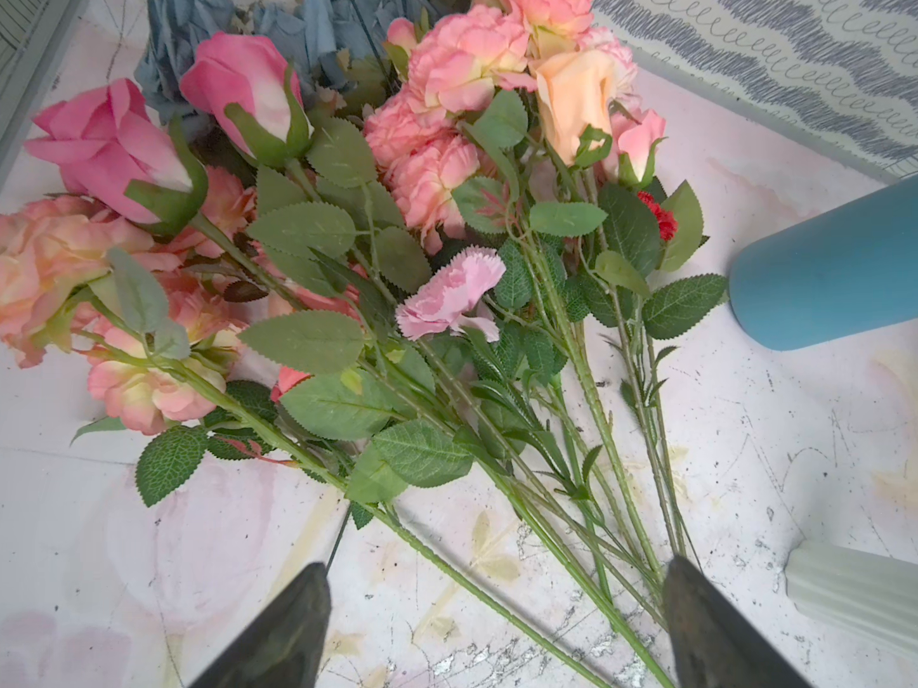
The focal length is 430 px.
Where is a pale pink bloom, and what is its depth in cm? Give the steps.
Position in the image: (106, 146)
Edge pixels: (67, 187), (159, 128)
Size in the image = sqrt((159 - 67)^2 + (187 - 128)^2) = 109 px
Real size: about 4.5 cm
Depth = focal length * real size / size in the image = 430 * 4.5 / 109 = 17.8 cm
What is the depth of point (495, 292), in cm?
25.4
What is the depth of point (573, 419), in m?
0.334
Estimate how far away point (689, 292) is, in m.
0.262
